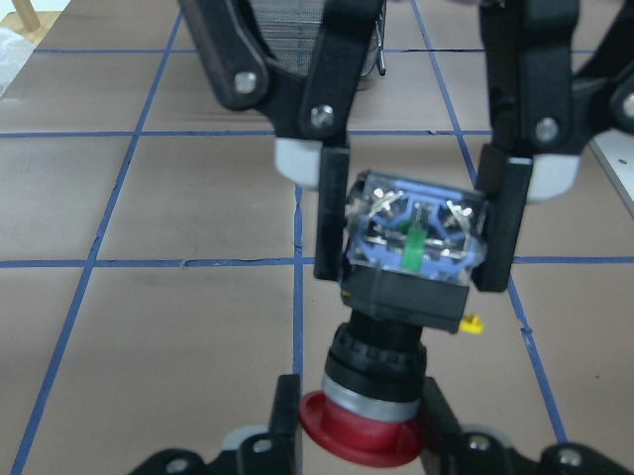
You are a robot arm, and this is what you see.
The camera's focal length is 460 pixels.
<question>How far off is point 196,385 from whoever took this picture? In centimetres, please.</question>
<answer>43.2</answer>
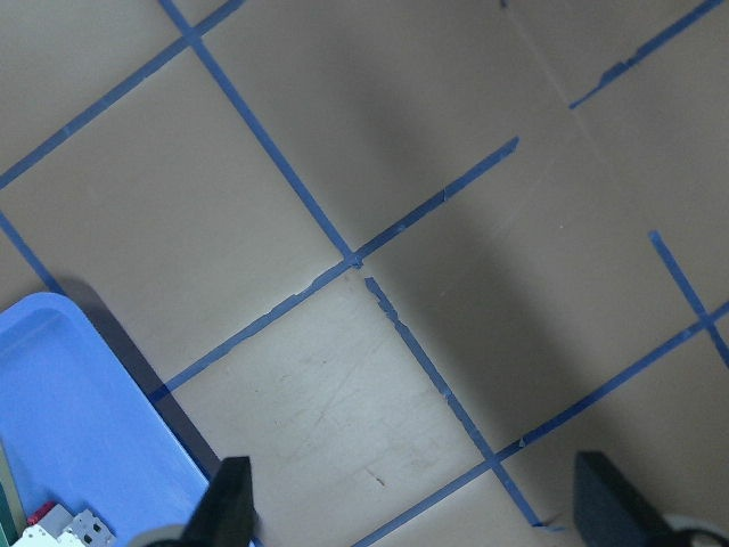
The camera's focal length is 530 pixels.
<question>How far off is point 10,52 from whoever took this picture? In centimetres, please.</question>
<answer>45.6</answer>
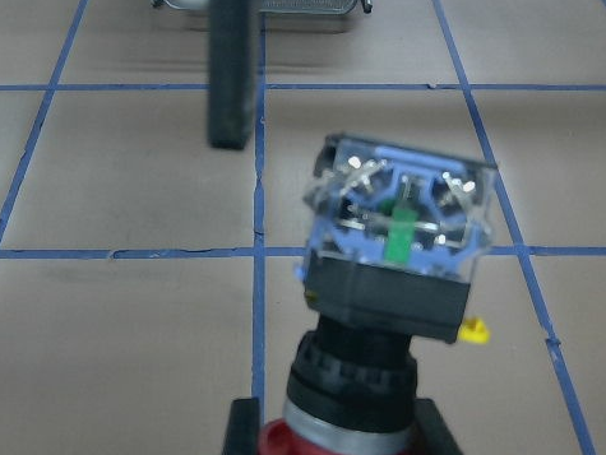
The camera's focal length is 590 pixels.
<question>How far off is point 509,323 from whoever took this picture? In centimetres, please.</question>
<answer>49.5</answer>
